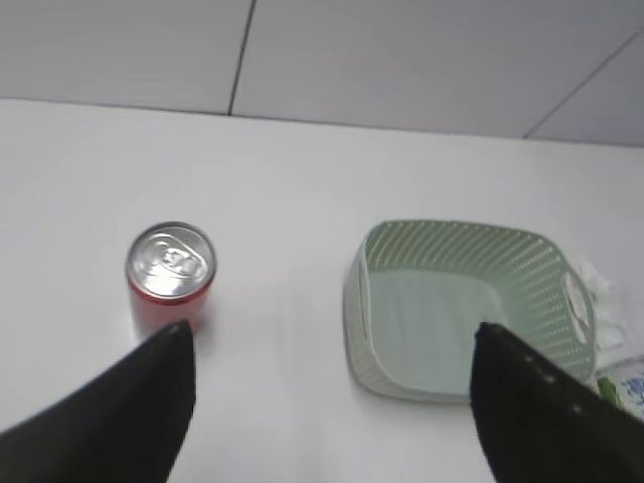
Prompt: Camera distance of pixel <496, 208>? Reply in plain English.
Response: From the viewpoint of this photo, pixel <496, 208> is 63.2 cm away.

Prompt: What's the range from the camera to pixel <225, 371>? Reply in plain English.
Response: The estimated depth of pixel <225, 371> from the camera is 45.1 cm.

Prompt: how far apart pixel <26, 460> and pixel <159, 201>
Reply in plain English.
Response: The straight-line distance between pixel <26, 460> and pixel <159, 201> is 48.3 cm.

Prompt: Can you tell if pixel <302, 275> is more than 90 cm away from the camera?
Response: No.

